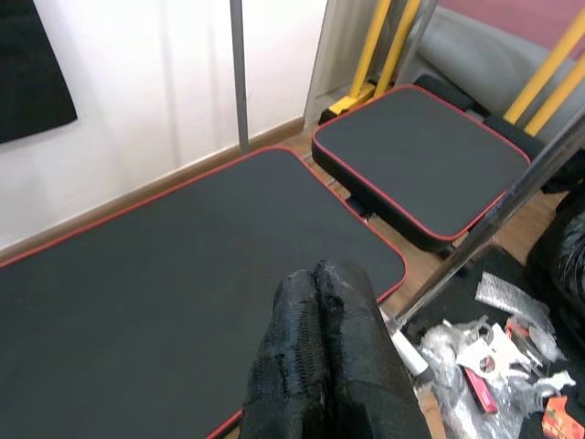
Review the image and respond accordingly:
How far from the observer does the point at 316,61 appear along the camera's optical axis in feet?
3.93

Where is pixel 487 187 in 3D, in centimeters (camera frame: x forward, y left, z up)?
(58.9, -30.3, 5.1)

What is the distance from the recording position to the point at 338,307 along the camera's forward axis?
0.07 meters

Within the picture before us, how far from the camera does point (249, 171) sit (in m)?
0.55

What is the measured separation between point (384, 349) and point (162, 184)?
1.09m

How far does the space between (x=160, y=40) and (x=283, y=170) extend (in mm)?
468

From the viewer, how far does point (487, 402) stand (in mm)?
803

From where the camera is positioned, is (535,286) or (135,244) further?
(535,286)

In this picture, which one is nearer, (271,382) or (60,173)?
(271,382)

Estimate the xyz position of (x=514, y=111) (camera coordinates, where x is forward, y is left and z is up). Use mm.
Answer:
(1147, -673, 337)

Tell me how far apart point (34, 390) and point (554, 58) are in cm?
129.9

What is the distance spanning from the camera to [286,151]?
58.1 centimetres

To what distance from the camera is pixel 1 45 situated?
56.2 cm

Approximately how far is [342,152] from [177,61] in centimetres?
48.7

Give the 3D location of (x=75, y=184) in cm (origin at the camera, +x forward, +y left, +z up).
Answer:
(86.9, 52.1, 8.4)

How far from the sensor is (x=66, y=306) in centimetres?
38.9

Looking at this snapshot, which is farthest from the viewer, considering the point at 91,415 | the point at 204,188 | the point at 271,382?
the point at 204,188

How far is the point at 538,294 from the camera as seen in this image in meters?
1.04

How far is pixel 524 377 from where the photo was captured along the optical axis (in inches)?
34.26

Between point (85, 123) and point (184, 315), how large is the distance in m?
0.59

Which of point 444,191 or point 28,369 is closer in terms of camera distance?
point 28,369

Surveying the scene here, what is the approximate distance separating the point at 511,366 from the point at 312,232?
71.0cm

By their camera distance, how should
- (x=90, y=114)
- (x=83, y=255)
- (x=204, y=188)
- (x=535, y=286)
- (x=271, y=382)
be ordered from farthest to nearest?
(x=535, y=286) → (x=90, y=114) → (x=204, y=188) → (x=83, y=255) → (x=271, y=382)
